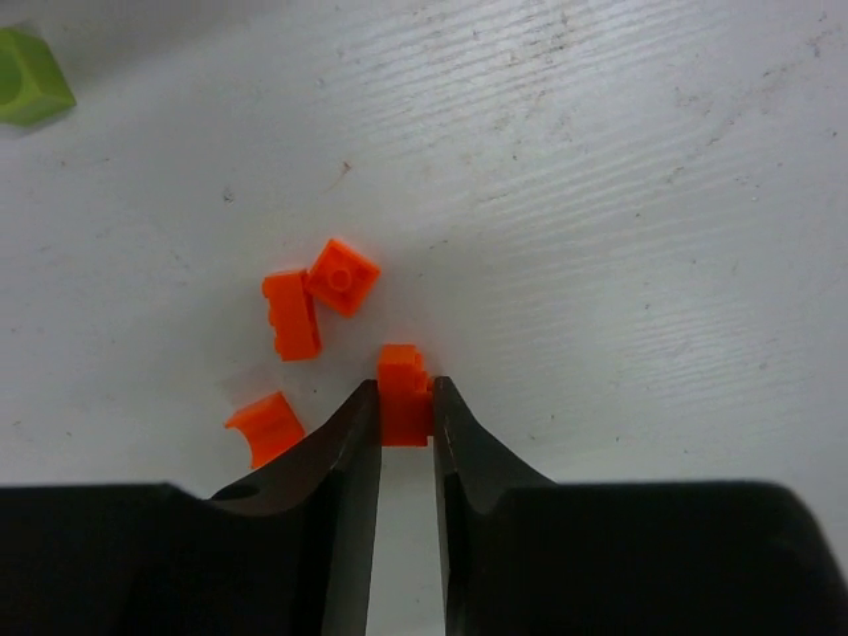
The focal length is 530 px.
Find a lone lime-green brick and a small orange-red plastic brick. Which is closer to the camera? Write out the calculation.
Lone lime-green brick: at (31, 77), depth ≈ 12.0 cm
Small orange-red plastic brick: at (402, 374), depth ≈ 14.2 cm
Depths: 12.0 < 14.2
Answer: lone lime-green brick
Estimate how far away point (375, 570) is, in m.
0.169
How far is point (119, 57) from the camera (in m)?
0.130
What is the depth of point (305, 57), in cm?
13.0
